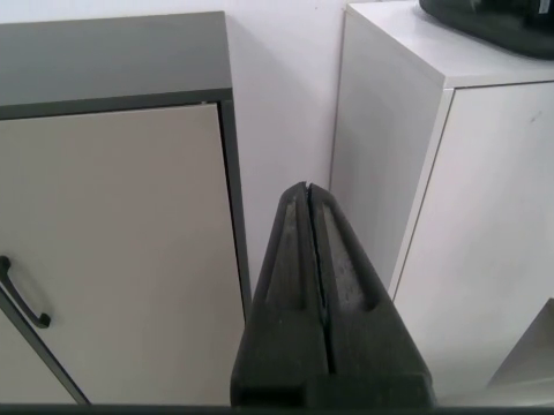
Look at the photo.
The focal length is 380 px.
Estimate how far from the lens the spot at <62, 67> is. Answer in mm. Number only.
352
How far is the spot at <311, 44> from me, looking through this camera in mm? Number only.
537
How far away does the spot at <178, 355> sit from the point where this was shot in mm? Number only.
504
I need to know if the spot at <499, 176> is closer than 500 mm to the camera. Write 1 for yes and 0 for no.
1
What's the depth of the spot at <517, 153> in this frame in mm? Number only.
357
